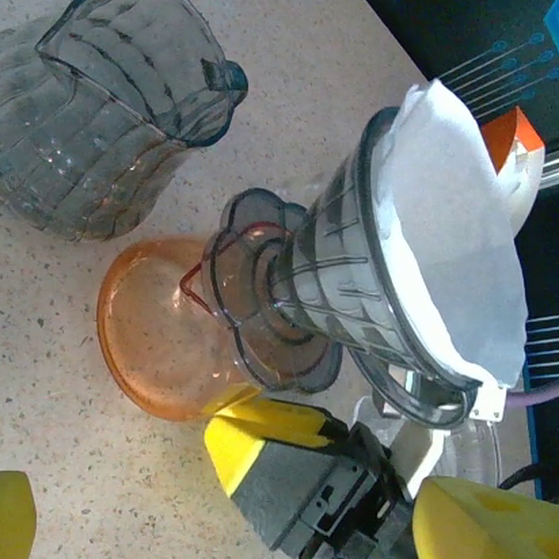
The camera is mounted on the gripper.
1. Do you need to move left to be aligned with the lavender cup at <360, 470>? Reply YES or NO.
Not in view.
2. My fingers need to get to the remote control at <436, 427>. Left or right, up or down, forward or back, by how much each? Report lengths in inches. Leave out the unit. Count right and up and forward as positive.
No remote control visible.
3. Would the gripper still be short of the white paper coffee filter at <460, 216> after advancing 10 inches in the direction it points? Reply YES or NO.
NO.
